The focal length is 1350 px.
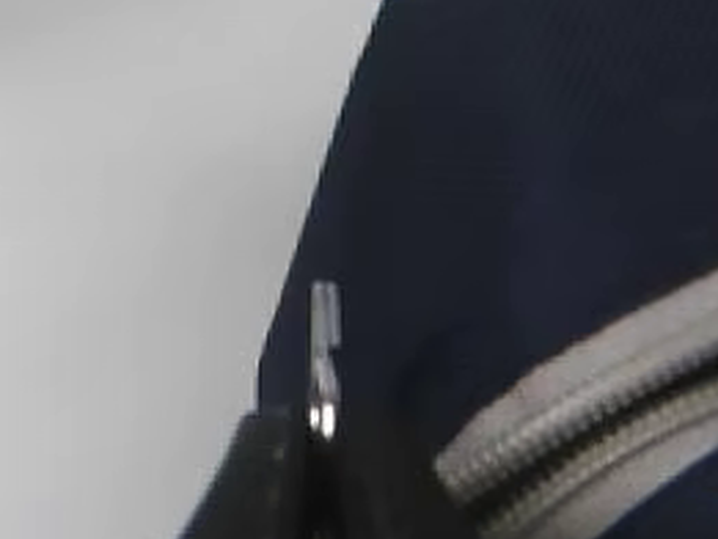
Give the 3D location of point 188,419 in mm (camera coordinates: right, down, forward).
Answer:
(-49, 43, 388)

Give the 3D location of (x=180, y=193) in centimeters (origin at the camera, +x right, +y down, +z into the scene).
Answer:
(-5.9, -2.5, 44.3)

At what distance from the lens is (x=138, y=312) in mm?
413

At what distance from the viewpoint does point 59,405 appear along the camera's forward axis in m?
0.394

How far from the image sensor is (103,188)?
1.463ft

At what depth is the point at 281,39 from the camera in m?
0.485

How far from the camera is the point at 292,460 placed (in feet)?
0.344

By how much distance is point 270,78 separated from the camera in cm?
47.4

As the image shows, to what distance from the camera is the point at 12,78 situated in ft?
1.576

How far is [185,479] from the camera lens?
1.234 ft

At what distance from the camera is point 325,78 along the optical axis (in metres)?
0.472

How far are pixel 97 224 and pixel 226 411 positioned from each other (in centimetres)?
8.6

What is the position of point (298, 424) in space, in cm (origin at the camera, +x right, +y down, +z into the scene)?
(-0.5, 1.3, 11.2)
